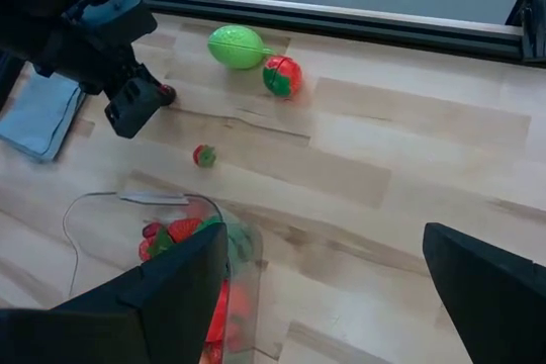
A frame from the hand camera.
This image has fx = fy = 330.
Query: If the gripper's lateral error is its position minus the green lime-like fruit at (237, 47)'s, with rightward positive in the camera view, is that error positive or negative?
A: positive B: negative
Result: A: positive
Query: Would the red fruit at (182, 226) be cut away before the middle if you cropped the photo bit by bit from its right side?
A: yes B: no
Result: B: no
